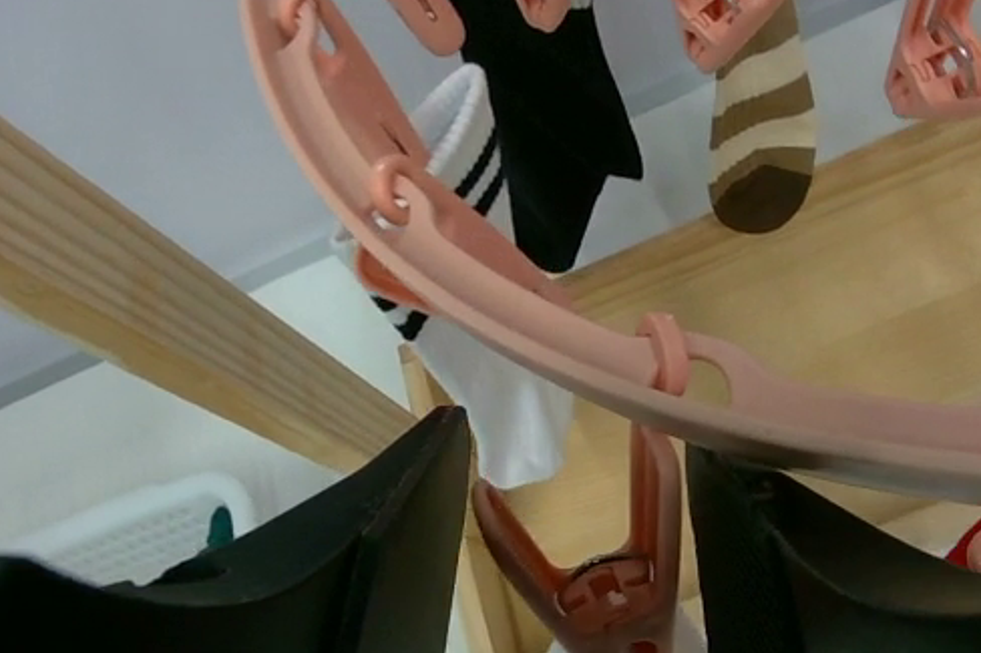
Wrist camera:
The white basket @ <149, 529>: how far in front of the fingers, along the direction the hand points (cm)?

13.3

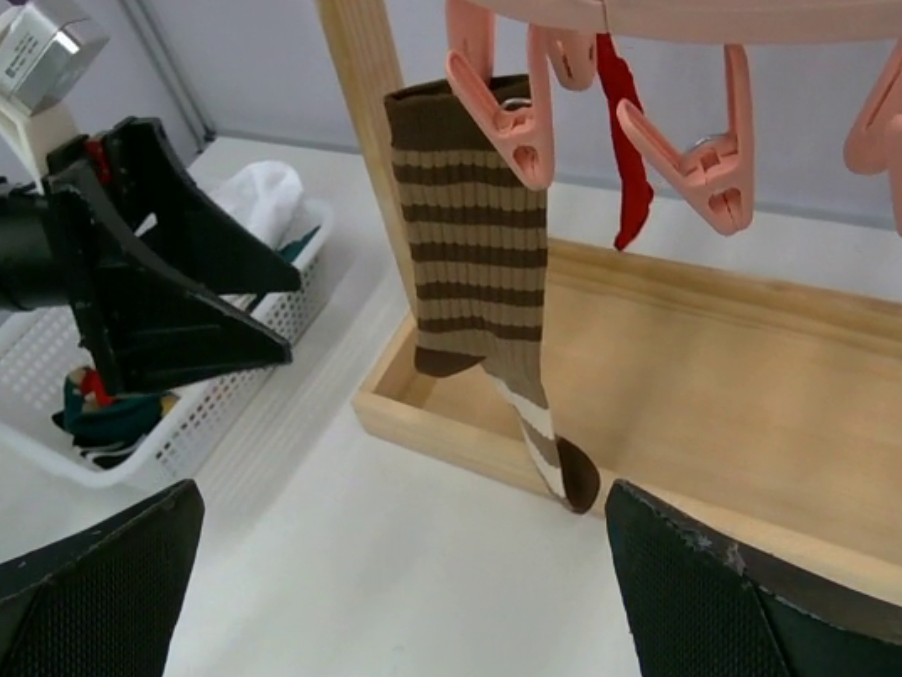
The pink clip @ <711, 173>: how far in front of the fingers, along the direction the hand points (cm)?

9.1

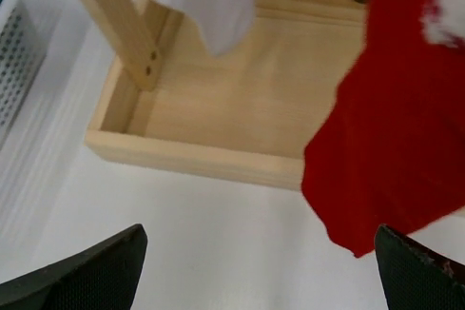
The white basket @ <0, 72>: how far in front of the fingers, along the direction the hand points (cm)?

26.3

